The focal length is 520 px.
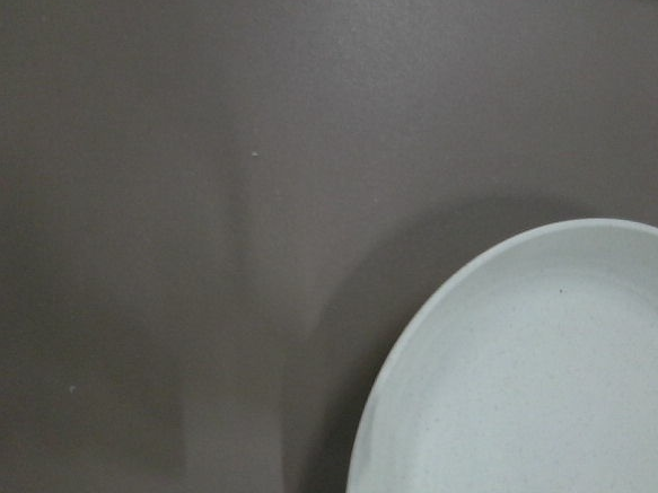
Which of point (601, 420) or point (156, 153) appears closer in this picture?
point (156, 153)

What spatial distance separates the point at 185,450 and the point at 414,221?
117 millimetres

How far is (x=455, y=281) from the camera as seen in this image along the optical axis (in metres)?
0.177

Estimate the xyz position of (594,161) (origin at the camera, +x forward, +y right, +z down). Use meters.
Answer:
(0.228, 0.115, -0.037)

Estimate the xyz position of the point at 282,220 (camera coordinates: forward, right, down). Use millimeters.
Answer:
(191, -17, -9)

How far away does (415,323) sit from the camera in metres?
0.171

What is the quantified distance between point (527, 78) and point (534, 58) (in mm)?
10

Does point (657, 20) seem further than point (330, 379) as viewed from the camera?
Yes

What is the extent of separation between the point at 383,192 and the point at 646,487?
164 millimetres

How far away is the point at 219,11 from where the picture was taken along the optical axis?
19.1 centimetres

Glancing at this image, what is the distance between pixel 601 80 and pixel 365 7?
111mm

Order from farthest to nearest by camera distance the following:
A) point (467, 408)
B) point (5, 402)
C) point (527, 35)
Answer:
1. point (527, 35)
2. point (467, 408)
3. point (5, 402)

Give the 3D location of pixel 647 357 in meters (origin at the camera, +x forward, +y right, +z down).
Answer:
(0.222, 0.134, 0.047)

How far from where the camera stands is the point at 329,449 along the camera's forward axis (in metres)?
0.189

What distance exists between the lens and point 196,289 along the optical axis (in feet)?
0.596

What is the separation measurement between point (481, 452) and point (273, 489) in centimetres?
7.9

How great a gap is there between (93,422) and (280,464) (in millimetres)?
64

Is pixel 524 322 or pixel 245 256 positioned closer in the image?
pixel 245 256

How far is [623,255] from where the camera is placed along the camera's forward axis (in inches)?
8.15

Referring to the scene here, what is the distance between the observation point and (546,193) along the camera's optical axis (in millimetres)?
220

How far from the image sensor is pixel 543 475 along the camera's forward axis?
206mm

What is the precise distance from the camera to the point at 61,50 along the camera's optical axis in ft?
0.579

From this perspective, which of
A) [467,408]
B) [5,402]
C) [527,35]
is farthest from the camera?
[527,35]
